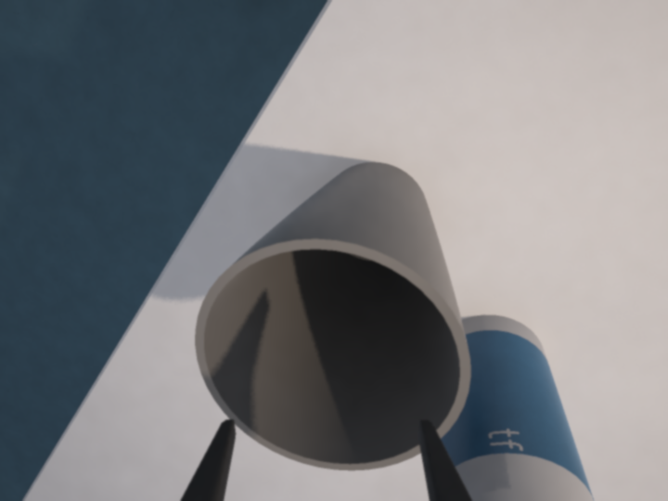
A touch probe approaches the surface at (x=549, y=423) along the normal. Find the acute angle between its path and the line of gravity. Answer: 90 deg
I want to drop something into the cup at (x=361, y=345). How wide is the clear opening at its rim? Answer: 7.4 centimetres
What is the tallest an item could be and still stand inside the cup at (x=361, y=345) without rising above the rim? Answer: 12.3 centimetres
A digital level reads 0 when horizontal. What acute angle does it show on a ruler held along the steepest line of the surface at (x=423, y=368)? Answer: 85 deg
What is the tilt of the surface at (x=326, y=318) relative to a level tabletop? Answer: 84 deg
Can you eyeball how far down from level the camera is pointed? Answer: 63 deg
